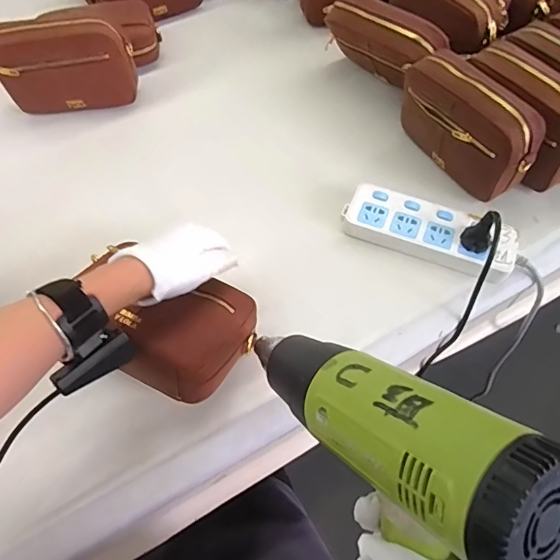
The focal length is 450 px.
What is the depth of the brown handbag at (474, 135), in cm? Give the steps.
Opposite edges: (405, 74), (532, 166)
Actual size ≈ 20.4 cm
Apparent size = √((532 - 405)² + (166 - 74)²) = 157 px
Distance = focal length · actual size / apparent size = 450 · 20.4 / 157 = 58.5 cm
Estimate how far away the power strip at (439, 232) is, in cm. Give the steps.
Opposite edges: (344, 206), (516, 259)
Actual size ≈ 22.5 cm
Apparent size = √((516 - 344)² + (259 - 206)²) = 180 px
Distance = focal length · actual size / apparent size = 450 · 22.5 / 180 = 56.2 cm
